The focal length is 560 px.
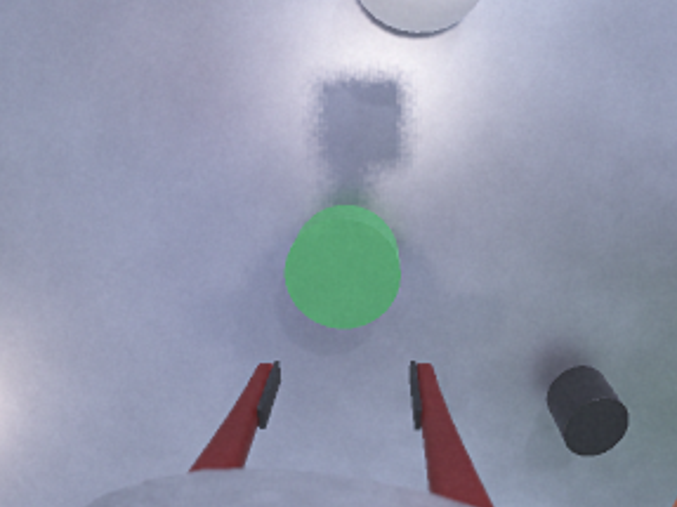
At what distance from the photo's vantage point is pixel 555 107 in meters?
0.26

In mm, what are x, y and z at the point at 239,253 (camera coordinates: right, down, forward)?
(-53, 0, 293)

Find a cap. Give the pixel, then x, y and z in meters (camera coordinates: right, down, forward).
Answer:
(343, 267), at (0.002, 0.007, 0.258)

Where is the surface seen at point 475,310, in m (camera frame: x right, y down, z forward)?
(0.074, 0.030, 0.293)

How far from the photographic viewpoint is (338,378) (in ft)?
1.02

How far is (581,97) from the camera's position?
25.6 cm

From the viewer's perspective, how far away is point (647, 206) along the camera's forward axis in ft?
0.88

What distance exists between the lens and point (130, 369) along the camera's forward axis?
0.32 meters

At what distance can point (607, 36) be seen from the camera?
0.806 ft

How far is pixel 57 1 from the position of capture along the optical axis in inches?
10.15

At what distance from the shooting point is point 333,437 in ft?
1.06

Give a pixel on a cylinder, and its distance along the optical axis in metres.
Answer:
[586,411], 0.265 metres
